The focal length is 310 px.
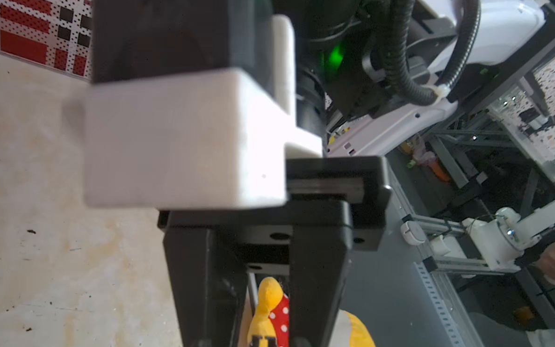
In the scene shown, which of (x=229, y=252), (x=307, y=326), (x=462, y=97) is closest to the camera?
(x=307, y=326)

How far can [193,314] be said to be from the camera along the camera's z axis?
11.4 centimetres

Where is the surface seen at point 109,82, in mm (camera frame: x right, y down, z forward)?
(-29, -14, 51)

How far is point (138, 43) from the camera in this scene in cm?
5.1

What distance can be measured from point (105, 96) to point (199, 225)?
0.250 ft

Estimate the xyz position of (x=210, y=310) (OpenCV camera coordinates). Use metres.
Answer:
(-0.025, 0.048, 0.115)

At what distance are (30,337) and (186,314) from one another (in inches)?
11.73

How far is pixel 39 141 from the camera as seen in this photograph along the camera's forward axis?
411 mm

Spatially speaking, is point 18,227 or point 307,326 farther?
point 18,227

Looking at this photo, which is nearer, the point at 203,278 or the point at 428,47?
the point at 203,278

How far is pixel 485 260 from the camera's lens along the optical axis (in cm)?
96.7

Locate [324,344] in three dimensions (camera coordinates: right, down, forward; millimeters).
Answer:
(15, 54, 108)

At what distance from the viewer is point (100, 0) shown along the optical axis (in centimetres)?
5.4

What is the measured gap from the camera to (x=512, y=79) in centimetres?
36.3

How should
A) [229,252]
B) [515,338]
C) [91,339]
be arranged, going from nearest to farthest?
[229,252] → [91,339] → [515,338]

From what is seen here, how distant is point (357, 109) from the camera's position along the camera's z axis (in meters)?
0.212

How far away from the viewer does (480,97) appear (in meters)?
0.384

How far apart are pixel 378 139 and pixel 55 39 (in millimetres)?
554

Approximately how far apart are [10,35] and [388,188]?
2.154 feet

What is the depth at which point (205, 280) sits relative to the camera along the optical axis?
115 millimetres

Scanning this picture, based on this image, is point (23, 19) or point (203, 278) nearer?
point (203, 278)

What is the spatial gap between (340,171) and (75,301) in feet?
1.157

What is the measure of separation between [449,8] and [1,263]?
47.3 cm
